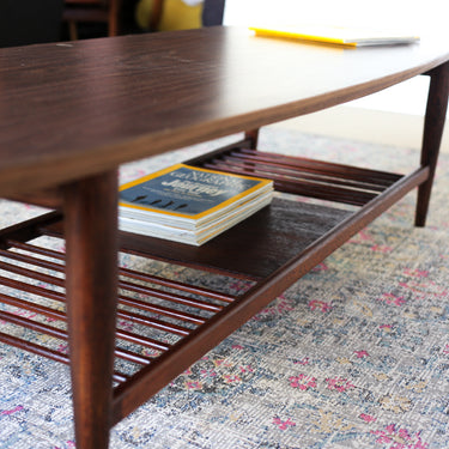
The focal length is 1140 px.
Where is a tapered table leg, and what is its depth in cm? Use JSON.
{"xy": [432, 133], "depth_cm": 214.8}
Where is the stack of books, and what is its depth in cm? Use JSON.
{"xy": [189, 202], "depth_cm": 177.1}
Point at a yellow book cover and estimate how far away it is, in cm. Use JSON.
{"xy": [338, 35], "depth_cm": 201.5}
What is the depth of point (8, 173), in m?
1.114
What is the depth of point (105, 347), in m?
1.257
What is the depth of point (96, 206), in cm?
120.1
